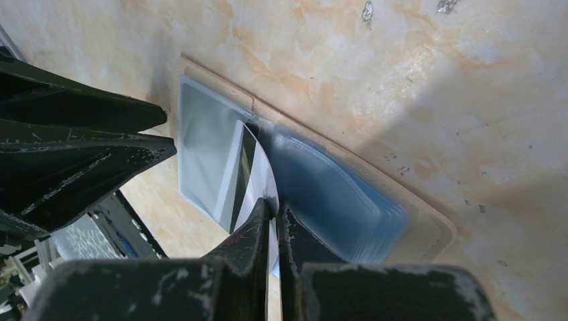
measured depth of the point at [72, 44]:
24 centimetres
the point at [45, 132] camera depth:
13 centimetres
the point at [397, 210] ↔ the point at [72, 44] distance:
28 centimetres
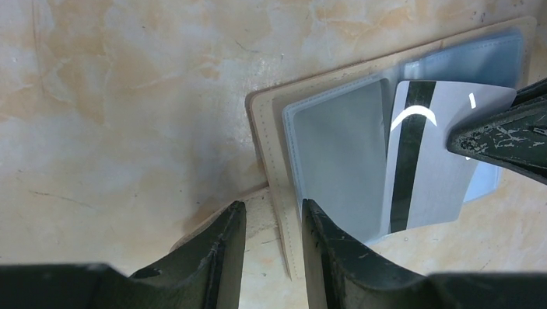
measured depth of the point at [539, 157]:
15 centimetres
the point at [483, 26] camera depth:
18 centimetres
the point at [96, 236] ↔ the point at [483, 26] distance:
21 centimetres
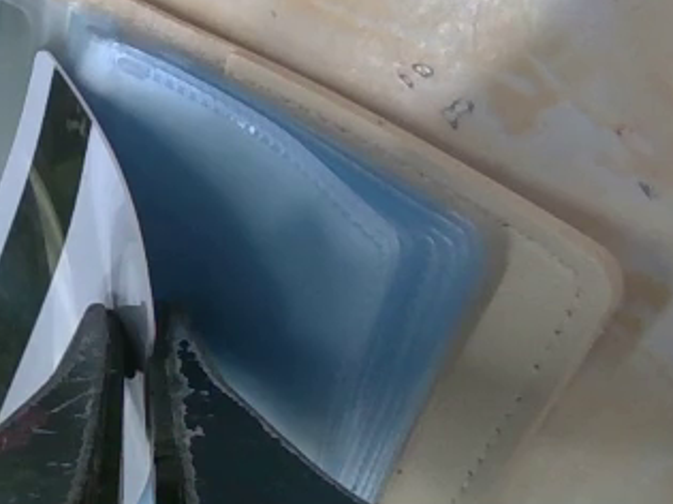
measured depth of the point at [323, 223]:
13 centimetres
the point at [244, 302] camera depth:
14 centimetres
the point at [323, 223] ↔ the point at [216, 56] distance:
3 centimetres
